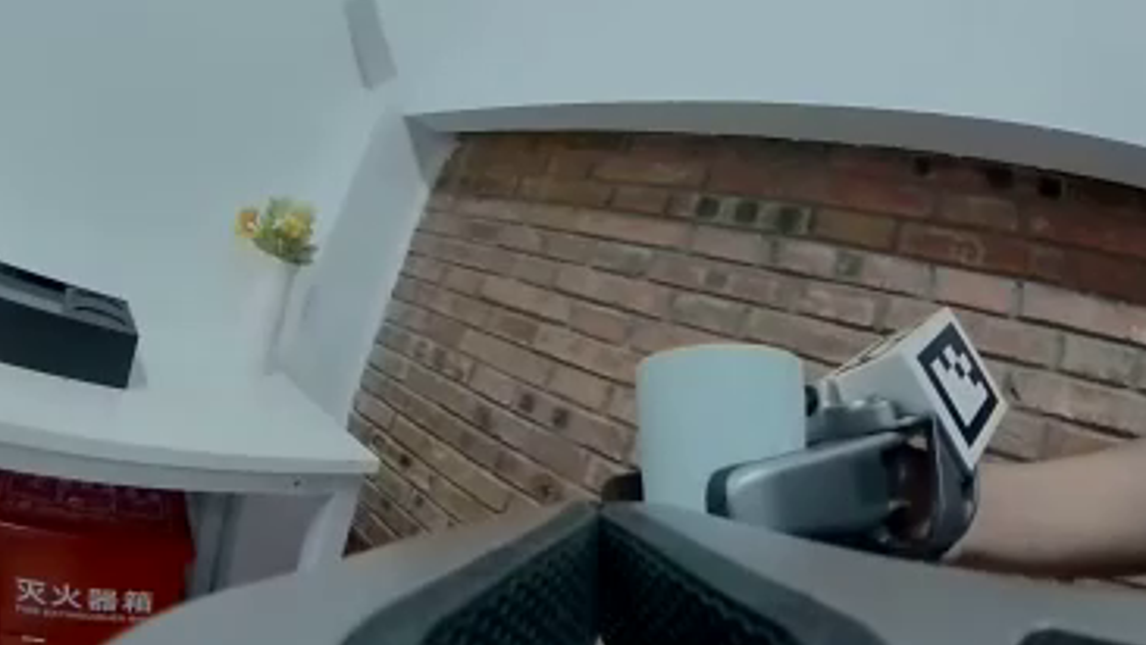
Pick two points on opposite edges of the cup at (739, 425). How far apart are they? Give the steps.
Actual size ~ 6.9 cm
Endpoints: (637, 425), (803, 425)
Size in the image = 803 - 637 = 166 px
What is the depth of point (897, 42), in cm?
54.2
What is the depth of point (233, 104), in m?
0.84
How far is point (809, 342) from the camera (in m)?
0.63
